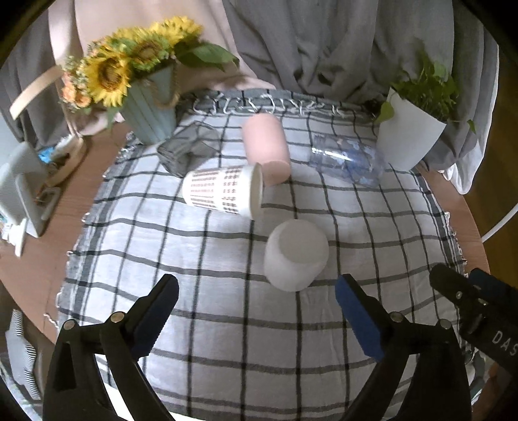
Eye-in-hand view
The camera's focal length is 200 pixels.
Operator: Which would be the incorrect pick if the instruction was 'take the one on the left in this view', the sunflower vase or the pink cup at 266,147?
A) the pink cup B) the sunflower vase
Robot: A
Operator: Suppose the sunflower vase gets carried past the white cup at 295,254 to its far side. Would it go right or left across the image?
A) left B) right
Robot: B
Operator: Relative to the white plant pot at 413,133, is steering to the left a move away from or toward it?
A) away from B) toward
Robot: A
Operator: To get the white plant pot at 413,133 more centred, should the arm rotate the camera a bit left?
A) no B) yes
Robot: A
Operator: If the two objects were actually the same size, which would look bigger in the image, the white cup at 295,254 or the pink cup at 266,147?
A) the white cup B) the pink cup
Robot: A
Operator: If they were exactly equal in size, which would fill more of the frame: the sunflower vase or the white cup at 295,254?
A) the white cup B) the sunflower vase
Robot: A
